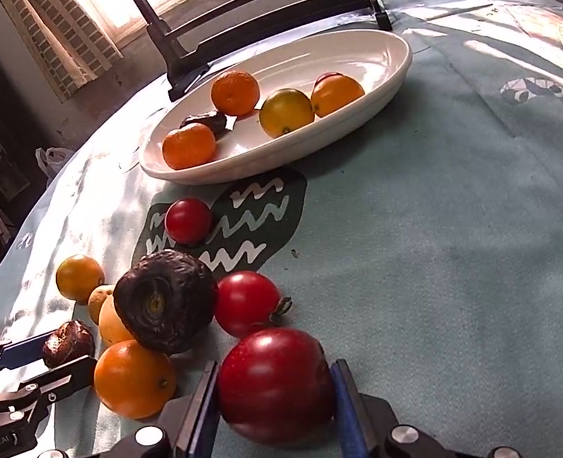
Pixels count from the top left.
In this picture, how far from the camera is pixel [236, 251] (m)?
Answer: About 0.203 m.
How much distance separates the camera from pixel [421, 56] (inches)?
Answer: About 11.4 in.
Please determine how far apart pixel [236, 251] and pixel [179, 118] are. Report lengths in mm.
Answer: About 227 mm.
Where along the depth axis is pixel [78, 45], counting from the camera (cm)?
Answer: About 101.1 cm.
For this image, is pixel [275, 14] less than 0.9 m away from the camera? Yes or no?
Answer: Yes.
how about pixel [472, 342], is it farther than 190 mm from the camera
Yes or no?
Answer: No.
